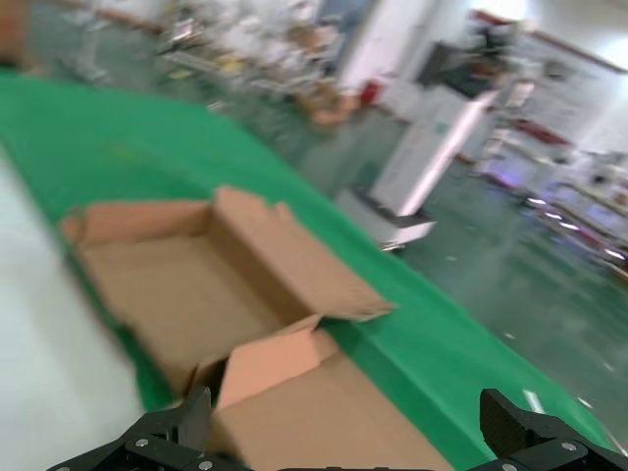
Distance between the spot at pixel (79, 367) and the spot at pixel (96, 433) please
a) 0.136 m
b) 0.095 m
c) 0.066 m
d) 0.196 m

c

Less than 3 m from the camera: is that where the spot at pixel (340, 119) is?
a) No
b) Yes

a

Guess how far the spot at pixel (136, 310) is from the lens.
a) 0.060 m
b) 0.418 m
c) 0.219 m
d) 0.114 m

b

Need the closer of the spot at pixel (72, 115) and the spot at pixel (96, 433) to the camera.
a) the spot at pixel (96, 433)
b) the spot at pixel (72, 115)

a

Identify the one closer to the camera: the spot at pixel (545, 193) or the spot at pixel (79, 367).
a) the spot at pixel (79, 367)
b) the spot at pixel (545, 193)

a

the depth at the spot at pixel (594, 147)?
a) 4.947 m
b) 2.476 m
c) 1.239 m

a

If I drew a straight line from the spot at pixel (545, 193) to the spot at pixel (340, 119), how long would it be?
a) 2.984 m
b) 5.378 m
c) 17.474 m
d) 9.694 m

a

